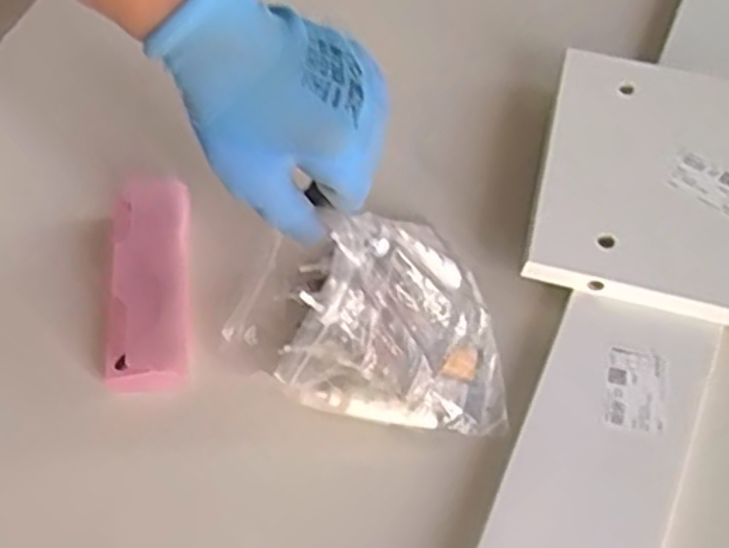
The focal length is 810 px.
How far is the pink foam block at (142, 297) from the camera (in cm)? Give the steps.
Endpoints: (147, 177), (146, 392)
Physical size: about 14.7 cm
Size in pixels = sqrt((147 - 146)^2 + (392 - 177)^2) = 215 px
Depth = focal length * physical size / size in pixels = 810 * 14.7 / 215 = 55.4 cm
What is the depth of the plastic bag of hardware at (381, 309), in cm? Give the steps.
Endpoints: (222, 327), (493, 327)
Physical size: about 16.7 cm
Size in pixels = 493 - 222 = 271 px
Depth = focal length * physical size / size in pixels = 810 * 16.7 / 271 = 49.9 cm
